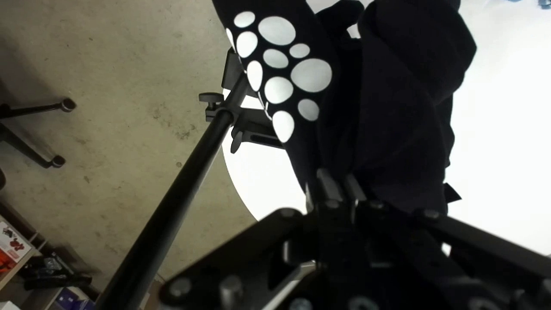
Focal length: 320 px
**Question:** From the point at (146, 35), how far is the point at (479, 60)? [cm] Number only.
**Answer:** 126.4

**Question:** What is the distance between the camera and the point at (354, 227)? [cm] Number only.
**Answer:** 10.8

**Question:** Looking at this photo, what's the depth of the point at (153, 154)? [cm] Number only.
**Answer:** 171.1

